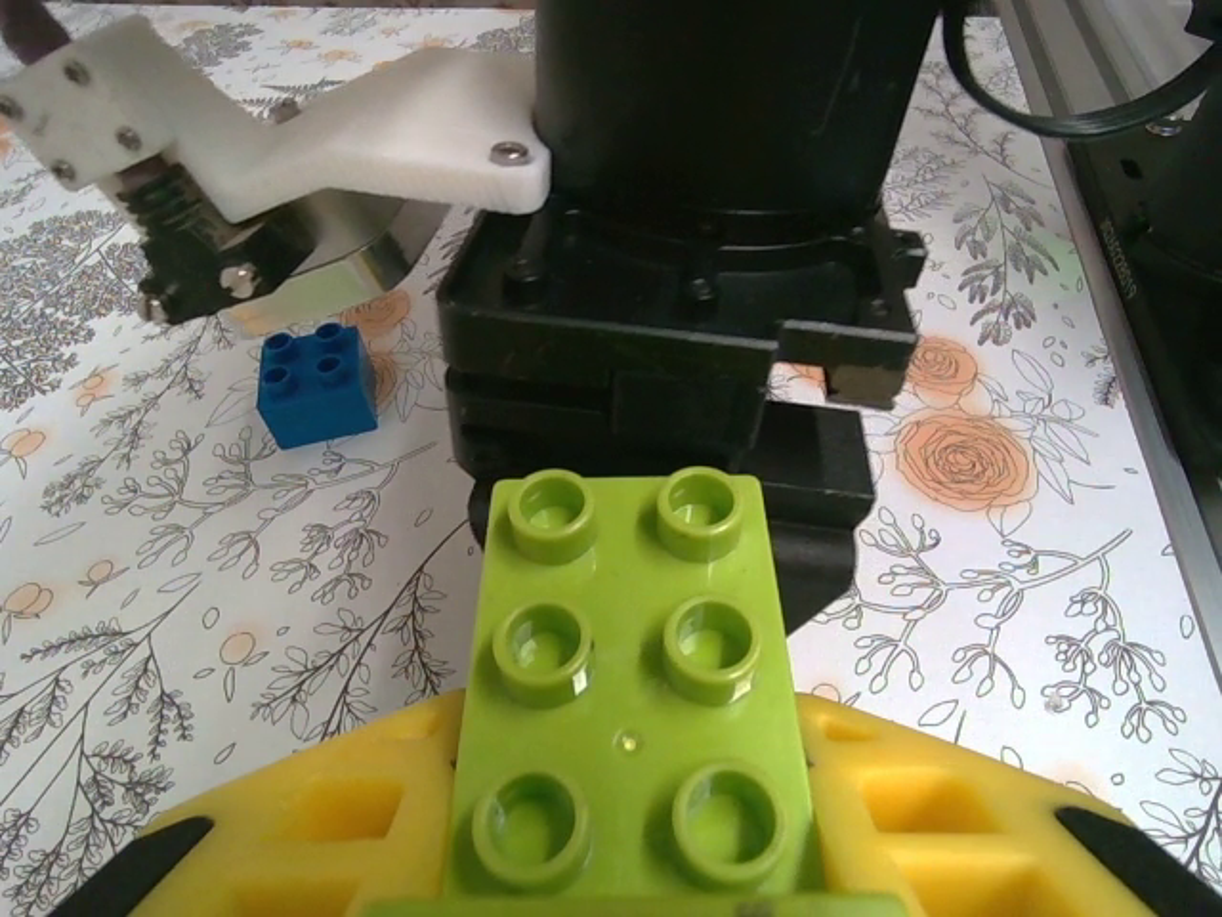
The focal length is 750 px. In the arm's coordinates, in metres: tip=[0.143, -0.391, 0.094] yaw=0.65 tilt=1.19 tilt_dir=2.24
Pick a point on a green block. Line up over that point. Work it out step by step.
Green block: pixel (634, 763)
Where the gripper would land: (631, 732)
Gap right in the picture ≈ 0.002 m
Gap up in the picture ≈ -0.011 m
Picture right, in the arm's axes = (cos(yaw), sin(yaw)) = (cos(0.65), sin(0.65)) = (0.796, 0.605)
Picture up, in the arm's axes = (-sin(yaw), cos(yaw)) = (-0.605, 0.796)
Move = gap right × picture right + gap up × picture up = 0.002 × (0.796, 0.605) + (-0.011) × (-0.605, 0.796) = (0.008, -0.008) m
Goal = tip + move = (0.143, -0.391) + (0.008, -0.008) = (0.151, -0.399) m
Distance to move = √(0.008² + (-0.008)²) = 0.011 m
Lined up already (within 0.02 m)? 0.011 < 0.02, so yes
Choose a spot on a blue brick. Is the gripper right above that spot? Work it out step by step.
Blue brick: pixel (316, 377)
Where the gripper would land: (631, 732)
Gap right in the picture ≈ -0.098 m
Gap up in the picture ≈ 0.134 m
Picture right, in the arm's axes = (cos(yaw), sin(yaw)) = (cos(0.65), sin(0.65)) = (0.796, 0.605)
Picture up, in the arm's axes = (-sin(yaw), cos(yaw)) = (-0.605, 0.796)
Move = gap right × picture right + gap up × picture up = -0.098 × (0.796, 0.605) + 0.134 × (-0.605, 0.796) = (-0.159, 0.047) m
Goal = tip + move = (0.143, -0.391) + (-0.159, 0.047) = (-0.016, -0.344) m
Distance to move = √((-0.159)² + 0.047²) = 0.166 m
Lined up (within 0.02 m)? 0.166 ≥ 0.02, so no
